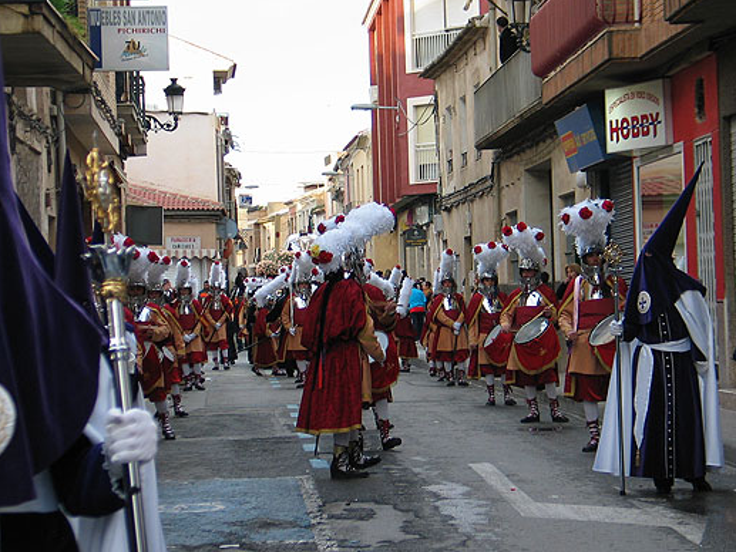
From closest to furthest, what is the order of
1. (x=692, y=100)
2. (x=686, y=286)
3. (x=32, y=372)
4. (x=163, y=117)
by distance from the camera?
(x=32, y=372)
(x=686, y=286)
(x=692, y=100)
(x=163, y=117)

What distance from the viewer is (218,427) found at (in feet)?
47.4

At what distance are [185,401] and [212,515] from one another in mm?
10399

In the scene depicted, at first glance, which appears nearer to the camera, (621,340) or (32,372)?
(32,372)

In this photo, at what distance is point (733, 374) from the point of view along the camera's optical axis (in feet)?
49.4

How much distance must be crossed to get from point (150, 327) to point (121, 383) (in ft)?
33.6

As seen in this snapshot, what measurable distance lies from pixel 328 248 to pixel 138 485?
6.99 meters

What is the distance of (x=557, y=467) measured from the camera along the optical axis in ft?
33.9

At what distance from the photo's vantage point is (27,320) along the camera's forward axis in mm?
2885

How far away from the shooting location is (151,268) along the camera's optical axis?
45.9ft

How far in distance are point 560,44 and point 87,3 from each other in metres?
9.11

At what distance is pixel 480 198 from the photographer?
3275 centimetres

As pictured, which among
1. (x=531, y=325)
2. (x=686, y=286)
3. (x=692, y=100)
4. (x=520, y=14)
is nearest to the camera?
(x=686, y=286)

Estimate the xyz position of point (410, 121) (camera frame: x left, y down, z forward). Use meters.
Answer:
(-1.57, -5.67, 44.09)

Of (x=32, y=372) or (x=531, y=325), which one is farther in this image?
(x=531, y=325)

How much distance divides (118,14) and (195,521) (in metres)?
12.4

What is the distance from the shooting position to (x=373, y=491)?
930 centimetres

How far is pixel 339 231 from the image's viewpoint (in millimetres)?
10302

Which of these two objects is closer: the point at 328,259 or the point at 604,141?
the point at 328,259

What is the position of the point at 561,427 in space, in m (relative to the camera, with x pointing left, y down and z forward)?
(-2.18, 1.70, 13.47)

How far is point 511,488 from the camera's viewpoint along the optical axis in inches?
363

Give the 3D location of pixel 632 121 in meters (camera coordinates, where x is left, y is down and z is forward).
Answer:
(-4.11, -2.40, 18.61)

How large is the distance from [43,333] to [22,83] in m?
13.2
